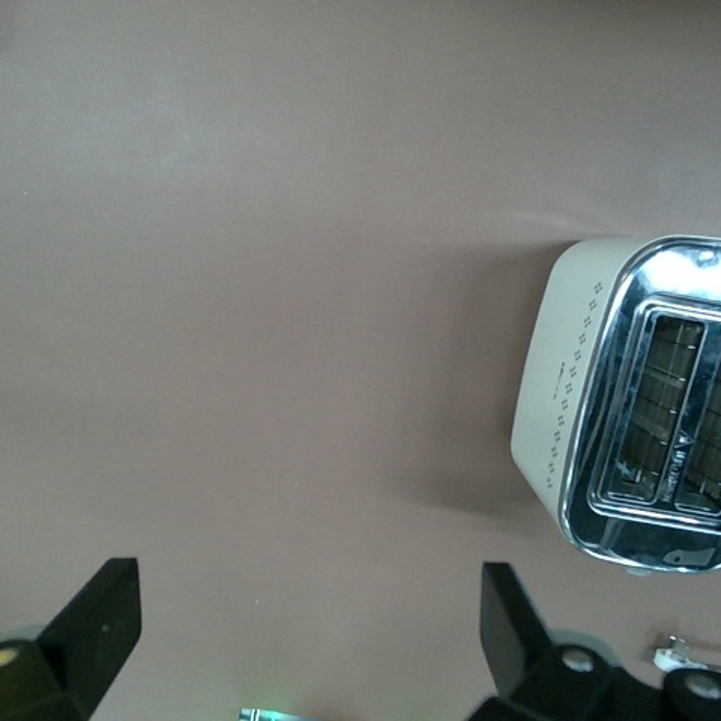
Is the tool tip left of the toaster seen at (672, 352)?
Yes.
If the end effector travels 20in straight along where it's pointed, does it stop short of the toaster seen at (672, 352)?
No.
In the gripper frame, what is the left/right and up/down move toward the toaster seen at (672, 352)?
9.9in to the right, 1.4in up.
